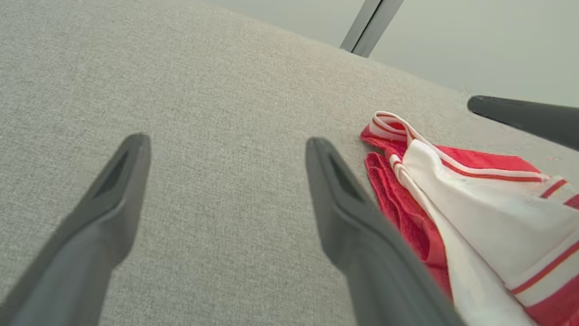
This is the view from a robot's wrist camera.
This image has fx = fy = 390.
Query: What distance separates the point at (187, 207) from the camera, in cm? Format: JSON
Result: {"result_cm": 24.1}
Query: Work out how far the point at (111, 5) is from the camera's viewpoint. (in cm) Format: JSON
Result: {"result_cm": 37.7}
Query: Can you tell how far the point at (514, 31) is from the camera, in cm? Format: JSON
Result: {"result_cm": 92.3}
